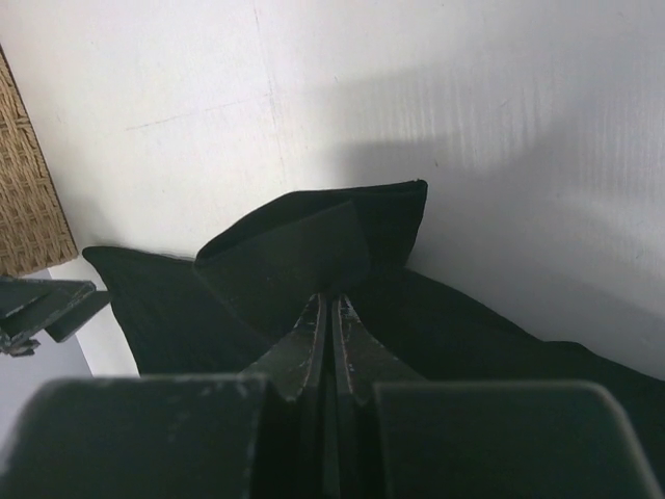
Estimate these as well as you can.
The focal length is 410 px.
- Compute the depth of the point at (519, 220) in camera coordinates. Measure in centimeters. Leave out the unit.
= 18.1
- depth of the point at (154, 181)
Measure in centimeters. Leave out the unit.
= 35.8
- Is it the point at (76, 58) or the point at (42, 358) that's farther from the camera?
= point at (42, 358)
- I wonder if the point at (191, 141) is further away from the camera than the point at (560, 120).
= Yes
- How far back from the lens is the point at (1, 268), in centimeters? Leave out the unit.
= 46.7
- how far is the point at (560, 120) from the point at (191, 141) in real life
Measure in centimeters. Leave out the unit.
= 24.9
